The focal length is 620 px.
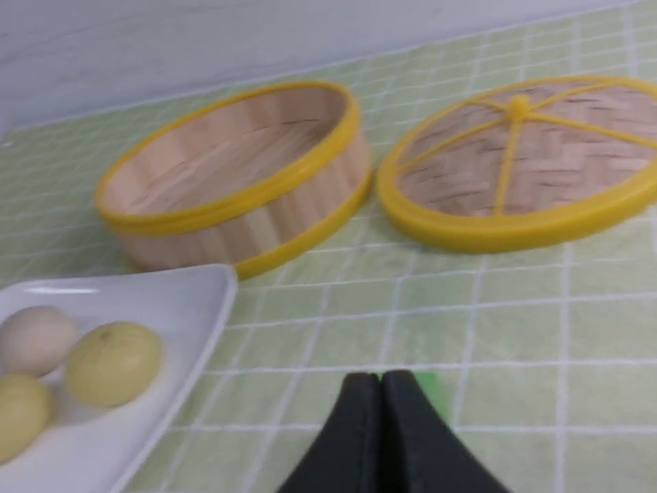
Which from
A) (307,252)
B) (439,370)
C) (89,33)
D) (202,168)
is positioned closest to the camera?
(439,370)

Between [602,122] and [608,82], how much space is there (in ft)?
0.24

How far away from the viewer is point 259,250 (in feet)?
1.52

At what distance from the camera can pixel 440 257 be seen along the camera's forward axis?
41.8 cm

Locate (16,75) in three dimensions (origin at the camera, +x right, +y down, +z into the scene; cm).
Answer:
(-50.1, -27.4, 102.9)

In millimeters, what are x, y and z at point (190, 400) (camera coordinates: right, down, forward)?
(-83, 93, 379)

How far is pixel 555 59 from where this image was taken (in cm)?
62.1

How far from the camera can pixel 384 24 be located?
2.636 ft

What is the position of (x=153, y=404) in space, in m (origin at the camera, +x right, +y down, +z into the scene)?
(-0.104, 0.094, 0.373)

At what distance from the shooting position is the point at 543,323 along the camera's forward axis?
33.5cm

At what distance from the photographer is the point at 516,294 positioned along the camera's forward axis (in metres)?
0.36

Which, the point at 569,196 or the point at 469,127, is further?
the point at 469,127

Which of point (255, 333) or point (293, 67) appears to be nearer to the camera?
point (255, 333)

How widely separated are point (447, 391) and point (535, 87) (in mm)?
302

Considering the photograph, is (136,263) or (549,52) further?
(549,52)

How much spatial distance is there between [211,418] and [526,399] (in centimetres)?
17.7

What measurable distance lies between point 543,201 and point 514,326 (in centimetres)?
10.0

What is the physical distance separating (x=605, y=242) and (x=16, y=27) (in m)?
0.94

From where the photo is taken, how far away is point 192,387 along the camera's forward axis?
0.39m

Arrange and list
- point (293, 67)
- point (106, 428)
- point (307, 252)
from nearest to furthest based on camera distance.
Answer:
point (106, 428)
point (307, 252)
point (293, 67)

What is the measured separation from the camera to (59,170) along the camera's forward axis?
0.83m

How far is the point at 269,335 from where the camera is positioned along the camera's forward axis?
0.41 m

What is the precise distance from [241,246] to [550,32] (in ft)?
1.49
